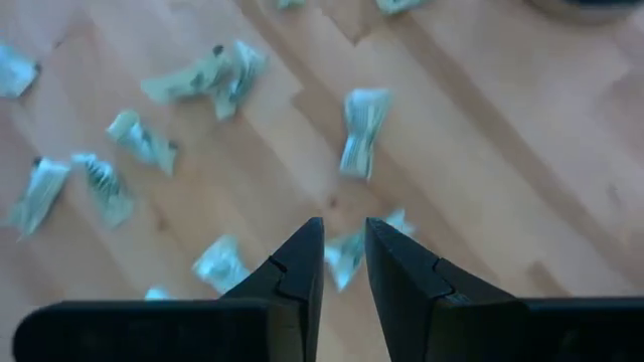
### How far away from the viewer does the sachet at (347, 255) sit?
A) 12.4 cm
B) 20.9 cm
B) 20.9 cm

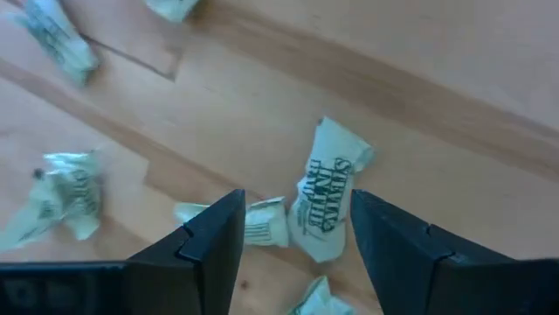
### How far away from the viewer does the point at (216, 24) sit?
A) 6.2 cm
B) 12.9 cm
B) 12.9 cm

